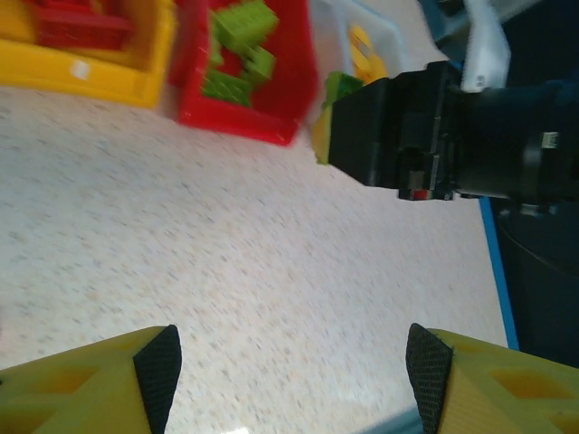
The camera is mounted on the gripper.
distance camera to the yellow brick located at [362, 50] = 41 cm
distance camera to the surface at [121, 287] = 27 cm
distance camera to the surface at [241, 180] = 35 cm
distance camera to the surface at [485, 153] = 17 cm
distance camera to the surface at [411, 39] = 65 cm
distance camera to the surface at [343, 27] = 38 cm
